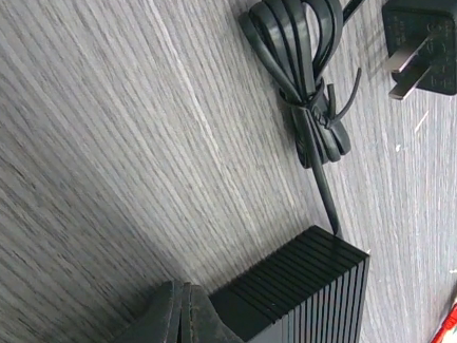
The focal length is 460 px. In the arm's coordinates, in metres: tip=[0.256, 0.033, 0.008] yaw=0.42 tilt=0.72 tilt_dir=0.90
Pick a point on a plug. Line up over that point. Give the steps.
Plug: at (449, 19)
Where the gripper would land: (172, 288)
Error right in the picture ≈ 0.092 m
Error up in the picture ≈ 0.077 m
Picture right, in the arm's axes = (cos(yaw), sin(yaw)) = (cos(0.42), sin(0.42)) = (0.913, 0.408)
Picture up, in the arm's axes = (-sin(yaw), cos(yaw)) = (-0.408, 0.913)
Move = error right × picture right + error up × picture up = 0.092 × (0.913, 0.408) + 0.077 × (-0.408, 0.913) = (0.053, 0.108) m
New position = tip + move = (0.256, 0.033) + (0.053, 0.108) = (0.309, 0.141) m
Length of the move = √(0.053² + 0.108²) = 0.120 m
Lined up already (within 0.02 m)? 0.120 ≥ 0.02, so no
